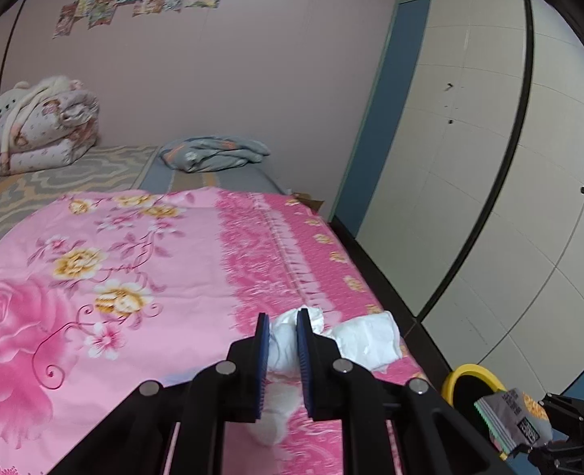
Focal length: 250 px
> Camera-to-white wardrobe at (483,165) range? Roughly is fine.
It's about 0.8 m away.
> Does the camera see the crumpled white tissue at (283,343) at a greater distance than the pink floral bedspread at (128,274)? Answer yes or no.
No.
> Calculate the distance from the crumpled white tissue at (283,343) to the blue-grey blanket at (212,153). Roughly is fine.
1.1 m
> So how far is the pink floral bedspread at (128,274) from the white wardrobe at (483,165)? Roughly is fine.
approx 1.2 m
